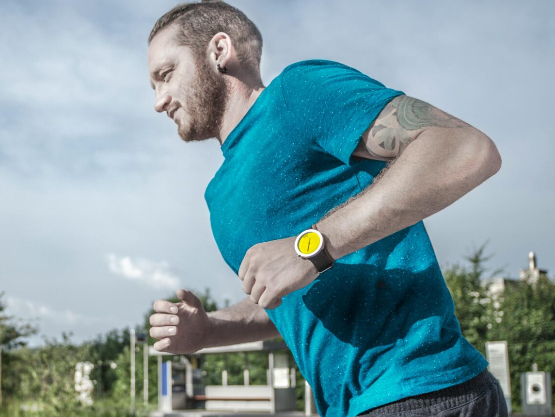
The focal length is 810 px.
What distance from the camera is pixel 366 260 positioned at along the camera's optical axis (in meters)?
1.65

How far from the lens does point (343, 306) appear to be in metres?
1.66

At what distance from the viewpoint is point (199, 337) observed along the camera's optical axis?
2.09 m

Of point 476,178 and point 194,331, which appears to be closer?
point 476,178

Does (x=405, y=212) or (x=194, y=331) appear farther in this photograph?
(x=194, y=331)

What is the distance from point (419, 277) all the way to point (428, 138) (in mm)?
318

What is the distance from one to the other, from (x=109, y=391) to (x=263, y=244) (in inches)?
1049

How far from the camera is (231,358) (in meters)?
30.9

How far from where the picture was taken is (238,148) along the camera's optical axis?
178 cm

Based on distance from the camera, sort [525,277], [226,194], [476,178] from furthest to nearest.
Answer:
[525,277] → [226,194] → [476,178]

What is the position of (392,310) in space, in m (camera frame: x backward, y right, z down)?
(-1.65, 0.23, 0.20)

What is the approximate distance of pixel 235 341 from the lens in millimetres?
2073

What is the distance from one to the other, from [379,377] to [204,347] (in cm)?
69

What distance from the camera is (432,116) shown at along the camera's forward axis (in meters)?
1.55

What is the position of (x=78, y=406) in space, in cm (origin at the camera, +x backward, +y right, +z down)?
(-1467, -373, 373)

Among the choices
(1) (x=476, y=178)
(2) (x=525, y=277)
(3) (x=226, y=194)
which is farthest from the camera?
(2) (x=525, y=277)

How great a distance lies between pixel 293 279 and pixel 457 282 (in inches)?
1111

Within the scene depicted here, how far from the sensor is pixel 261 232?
1.72m

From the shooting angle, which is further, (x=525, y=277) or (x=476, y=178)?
(x=525, y=277)

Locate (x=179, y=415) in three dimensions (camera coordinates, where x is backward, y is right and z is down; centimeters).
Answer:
(-2400, -295, 628)

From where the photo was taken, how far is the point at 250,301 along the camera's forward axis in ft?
6.75

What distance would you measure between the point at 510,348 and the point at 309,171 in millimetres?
25454

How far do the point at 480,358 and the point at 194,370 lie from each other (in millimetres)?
28517
